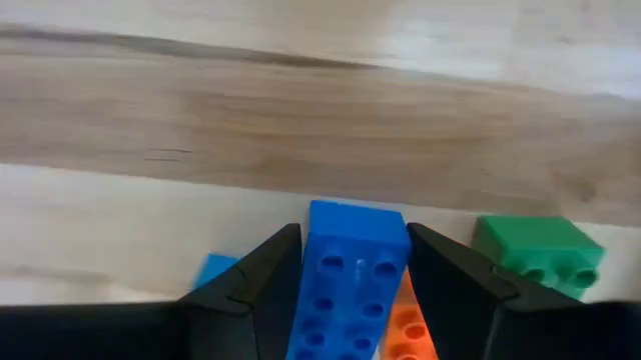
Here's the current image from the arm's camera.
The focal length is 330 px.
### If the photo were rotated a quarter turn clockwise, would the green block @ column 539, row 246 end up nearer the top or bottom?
bottom

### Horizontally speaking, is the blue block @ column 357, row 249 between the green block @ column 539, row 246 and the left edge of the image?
yes

